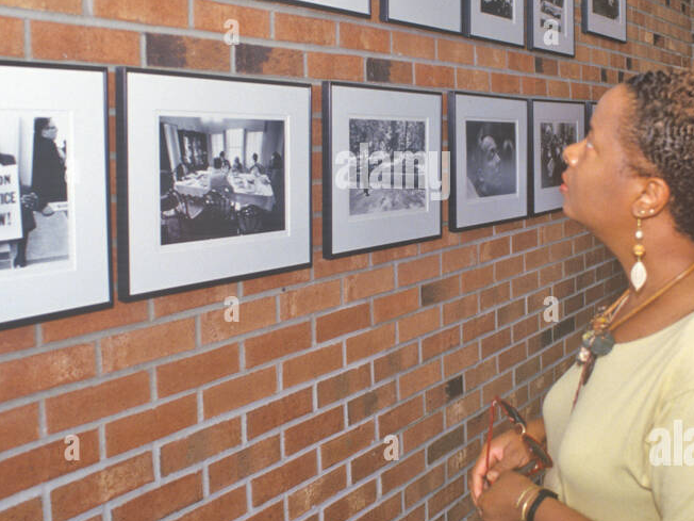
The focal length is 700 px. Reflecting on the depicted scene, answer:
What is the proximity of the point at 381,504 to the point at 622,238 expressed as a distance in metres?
0.96

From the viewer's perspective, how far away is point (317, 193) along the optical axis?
158 centimetres

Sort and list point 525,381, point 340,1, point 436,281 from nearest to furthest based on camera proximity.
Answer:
point 340,1 < point 436,281 < point 525,381

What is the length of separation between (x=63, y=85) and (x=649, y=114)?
97 centimetres

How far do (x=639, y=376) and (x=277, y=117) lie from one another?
0.84 m

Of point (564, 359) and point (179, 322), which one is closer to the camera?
point (179, 322)

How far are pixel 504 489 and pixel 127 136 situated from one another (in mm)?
923

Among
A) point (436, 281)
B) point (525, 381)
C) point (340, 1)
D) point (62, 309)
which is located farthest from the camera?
point (525, 381)

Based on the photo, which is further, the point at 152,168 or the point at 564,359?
the point at 564,359

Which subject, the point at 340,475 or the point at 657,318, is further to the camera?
the point at 340,475

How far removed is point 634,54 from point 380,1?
209cm

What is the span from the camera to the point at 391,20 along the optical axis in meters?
1.72

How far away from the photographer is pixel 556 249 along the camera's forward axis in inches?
105

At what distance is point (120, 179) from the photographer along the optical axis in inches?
45.9

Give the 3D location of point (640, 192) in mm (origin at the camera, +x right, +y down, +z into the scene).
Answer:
(530, -124, 1219)

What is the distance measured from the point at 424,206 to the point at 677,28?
9.14 feet

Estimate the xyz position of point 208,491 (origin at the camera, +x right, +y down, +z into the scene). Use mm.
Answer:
(-262, 439, 1383)

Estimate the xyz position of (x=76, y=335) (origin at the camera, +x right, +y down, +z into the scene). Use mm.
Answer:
(-426, 115, 1143)

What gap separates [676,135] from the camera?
117 cm

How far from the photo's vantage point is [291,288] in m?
1.52

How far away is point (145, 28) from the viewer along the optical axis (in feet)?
3.91

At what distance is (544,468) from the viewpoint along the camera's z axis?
4.68 feet

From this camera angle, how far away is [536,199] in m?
2.46
